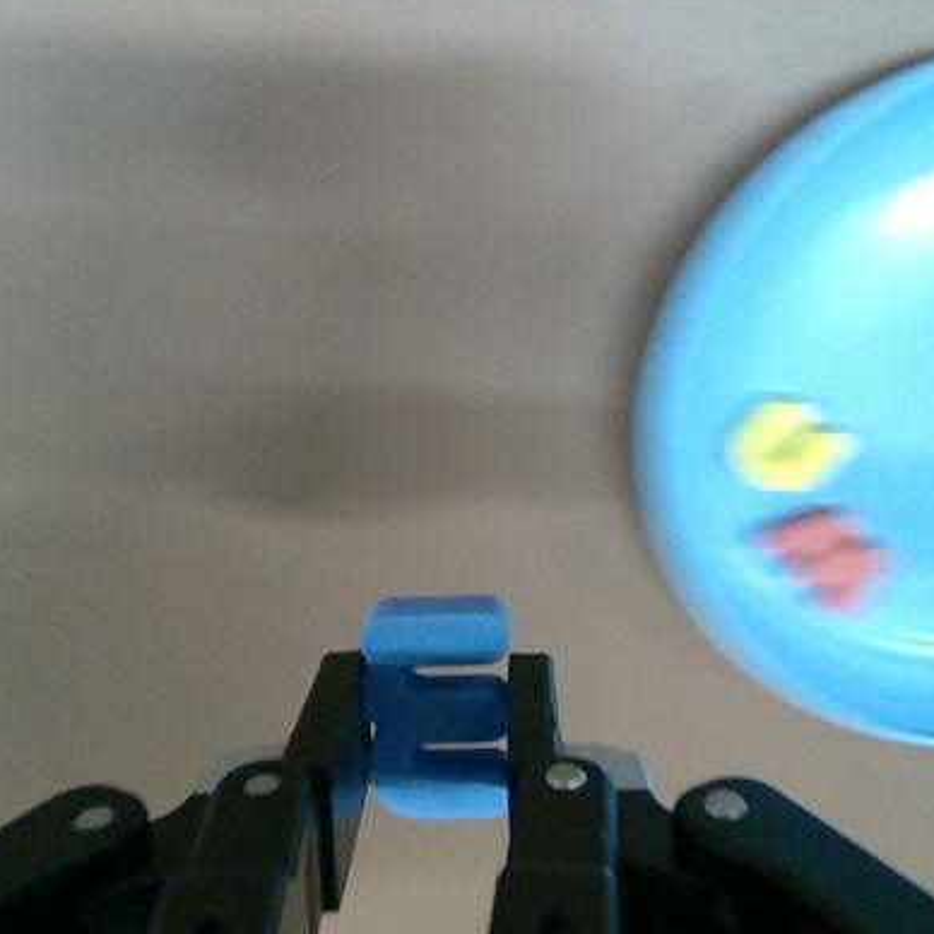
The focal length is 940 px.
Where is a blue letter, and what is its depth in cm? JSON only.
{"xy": [434, 701], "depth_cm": 14.4}
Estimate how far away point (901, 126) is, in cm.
22.6
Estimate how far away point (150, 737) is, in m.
0.309
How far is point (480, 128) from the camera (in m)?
0.245
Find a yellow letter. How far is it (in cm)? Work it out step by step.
Position in the image: (785, 448)
Edge pixels: (747, 418), (826, 477)
Size in pixels = √((826 − 747)² + (477 − 418)²) = 99 px
Actual size ≈ 2.8 cm
Distance from the camera = focal length × actual size ÷ size in pixels = 940 × 2.8 ÷ 99 = 26.6 cm
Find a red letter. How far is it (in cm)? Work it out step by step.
Position in the image: (826, 554)
Edge pixels: (798, 579), (859, 523)
Size in pixels = √((859 − 798)² + (579 − 523)²) = 83 px
Actual size ≈ 2.3 cm
Distance from the camera = focal length × actual size ÷ size in pixels = 940 × 2.3 ÷ 83 = 26.0 cm
